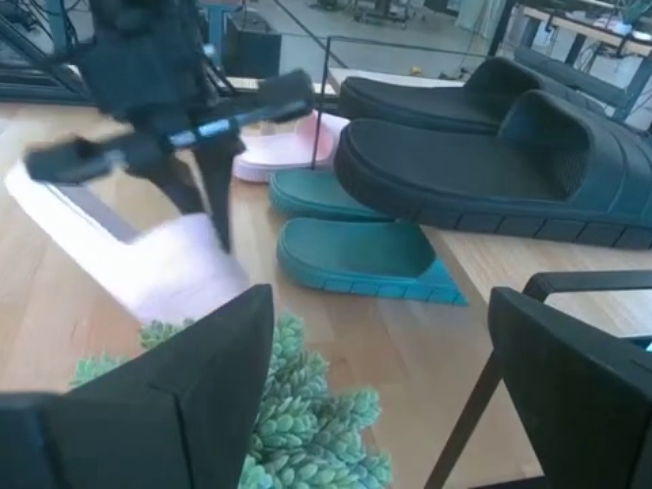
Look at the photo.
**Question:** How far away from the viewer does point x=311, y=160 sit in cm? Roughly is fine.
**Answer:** 57 cm.

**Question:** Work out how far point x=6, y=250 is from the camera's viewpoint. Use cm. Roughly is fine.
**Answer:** 40 cm.

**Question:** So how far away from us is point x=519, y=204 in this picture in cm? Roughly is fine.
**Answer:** 24 cm.

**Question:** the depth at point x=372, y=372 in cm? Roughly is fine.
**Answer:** 36 cm.

